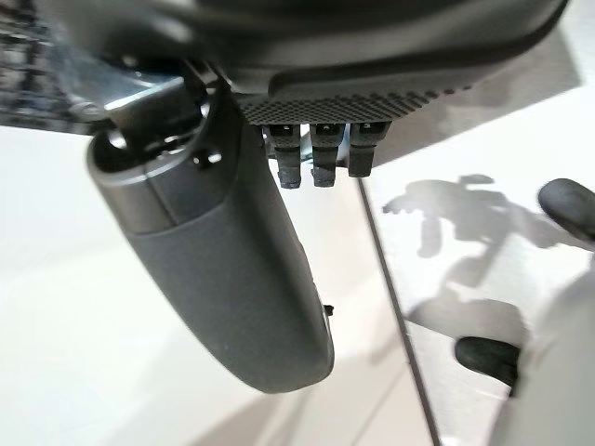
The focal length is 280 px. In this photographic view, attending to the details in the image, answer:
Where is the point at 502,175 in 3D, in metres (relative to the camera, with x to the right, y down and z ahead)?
(0.406, -0.114, 0.555)

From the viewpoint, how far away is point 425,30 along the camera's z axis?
0.042m

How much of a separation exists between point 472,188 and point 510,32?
0.635m

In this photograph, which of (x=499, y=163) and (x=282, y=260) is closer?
(x=282, y=260)

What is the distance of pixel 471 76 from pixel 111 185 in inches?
2.58

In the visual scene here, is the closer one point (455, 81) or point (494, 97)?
point (455, 81)

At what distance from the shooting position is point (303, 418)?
0.325m

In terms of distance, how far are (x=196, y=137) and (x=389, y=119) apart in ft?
0.192

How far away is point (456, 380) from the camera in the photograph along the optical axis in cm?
60.5

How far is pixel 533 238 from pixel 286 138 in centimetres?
60.6

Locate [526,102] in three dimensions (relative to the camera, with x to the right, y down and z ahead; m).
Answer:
(0.438, -0.248, 0.533)

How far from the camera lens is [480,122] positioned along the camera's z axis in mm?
573

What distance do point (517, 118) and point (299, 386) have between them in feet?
2.222

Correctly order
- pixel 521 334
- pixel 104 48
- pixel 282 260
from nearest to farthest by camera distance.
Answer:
pixel 104 48
pixel 282 260
pixel 521 334

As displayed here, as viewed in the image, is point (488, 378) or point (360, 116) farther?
point (488, 378)

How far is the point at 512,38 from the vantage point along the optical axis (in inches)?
1.74

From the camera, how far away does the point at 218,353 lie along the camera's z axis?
69 mm

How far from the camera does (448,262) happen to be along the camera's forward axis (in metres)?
0.609

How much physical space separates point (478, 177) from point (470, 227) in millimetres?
102

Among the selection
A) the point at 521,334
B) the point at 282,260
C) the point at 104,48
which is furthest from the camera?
the point at 521,334

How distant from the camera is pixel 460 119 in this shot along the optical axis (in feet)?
1.939

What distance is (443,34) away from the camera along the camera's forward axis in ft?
0.140

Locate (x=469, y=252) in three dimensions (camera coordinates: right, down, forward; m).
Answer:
(0.359, 0.041, 0.588)
